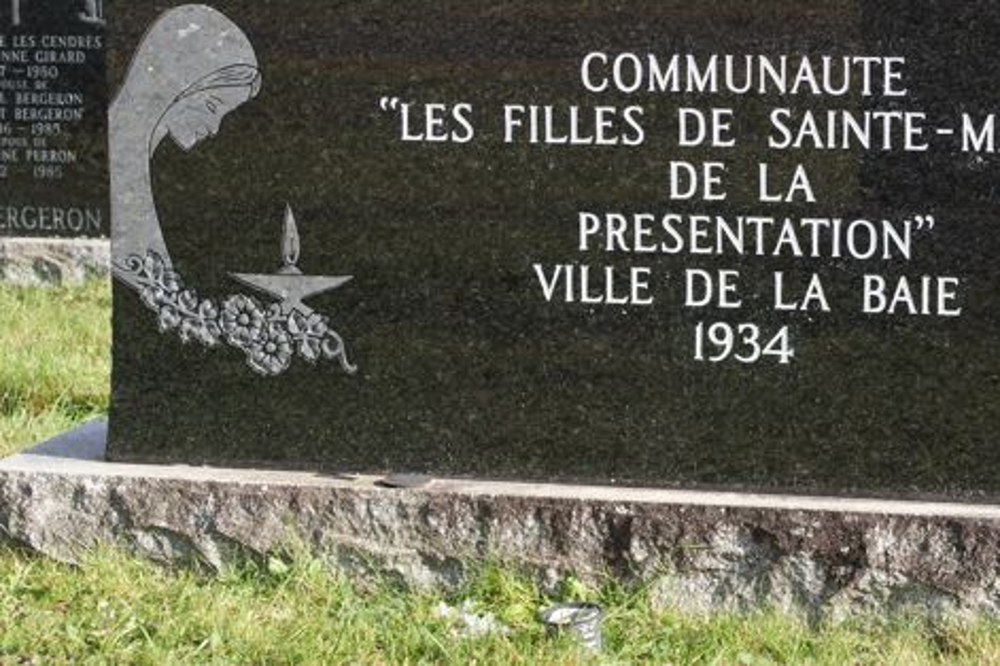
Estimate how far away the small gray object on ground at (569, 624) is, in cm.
410.5
